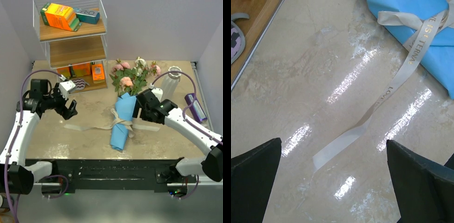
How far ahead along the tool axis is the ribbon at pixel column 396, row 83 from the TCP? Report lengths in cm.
19.4 cm

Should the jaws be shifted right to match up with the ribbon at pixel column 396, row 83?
yes

